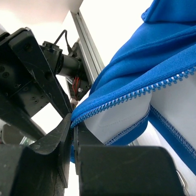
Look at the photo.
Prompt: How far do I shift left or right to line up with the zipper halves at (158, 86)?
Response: Relative to the jaws, the side-to-side position of the zipper halves at (158, 86) is 0.053 m to the right.

